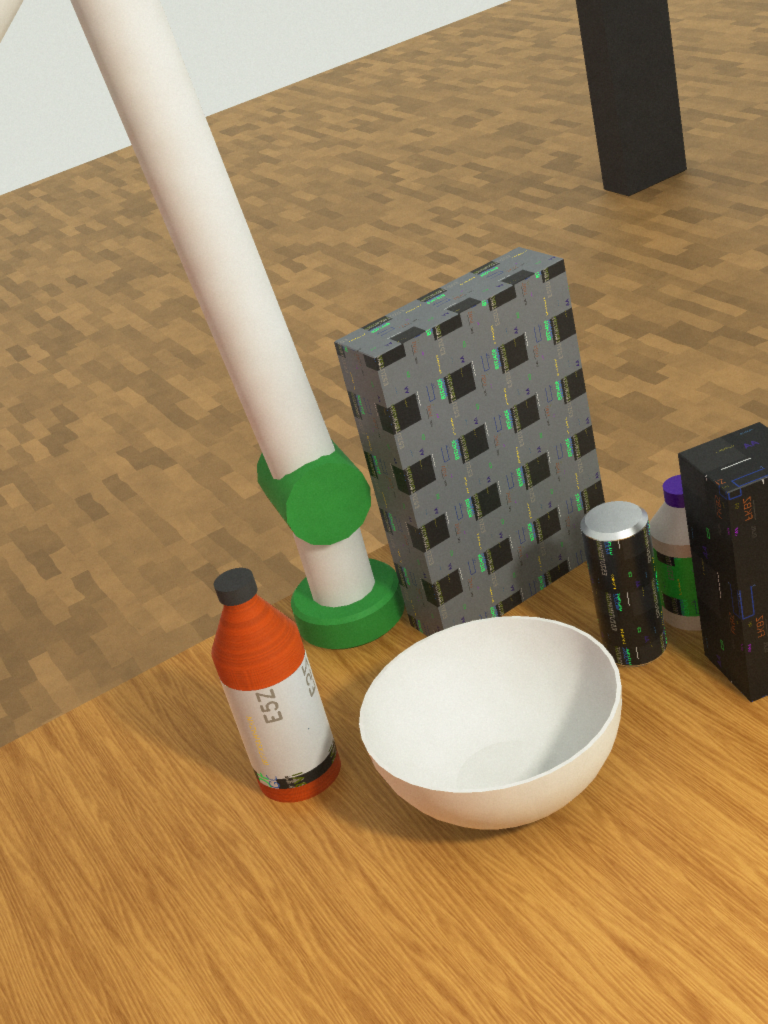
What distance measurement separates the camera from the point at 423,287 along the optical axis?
140.47 inches

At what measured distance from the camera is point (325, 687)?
1207 mm

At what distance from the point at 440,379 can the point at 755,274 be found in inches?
89.58

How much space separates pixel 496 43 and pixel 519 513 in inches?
184.57

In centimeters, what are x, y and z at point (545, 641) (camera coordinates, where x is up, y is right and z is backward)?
(-10.2, 12.7, -108.8)

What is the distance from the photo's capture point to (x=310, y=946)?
37.96 inches

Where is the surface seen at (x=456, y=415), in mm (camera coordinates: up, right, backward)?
(79, 59, -1130)

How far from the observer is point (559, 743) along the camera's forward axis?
1.070 m

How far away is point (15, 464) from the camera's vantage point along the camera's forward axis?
3.228 m

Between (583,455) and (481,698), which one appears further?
(583,455)

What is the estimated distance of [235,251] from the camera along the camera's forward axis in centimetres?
106.6

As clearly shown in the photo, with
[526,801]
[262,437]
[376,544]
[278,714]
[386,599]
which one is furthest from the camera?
[376,544]

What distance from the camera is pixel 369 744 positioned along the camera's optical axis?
1017 millimetres

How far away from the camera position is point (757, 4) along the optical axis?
5113 millimetres

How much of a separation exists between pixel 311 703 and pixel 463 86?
14.363 feet

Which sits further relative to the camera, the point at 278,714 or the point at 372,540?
the point at 372,540

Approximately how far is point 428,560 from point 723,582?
252 millimetres

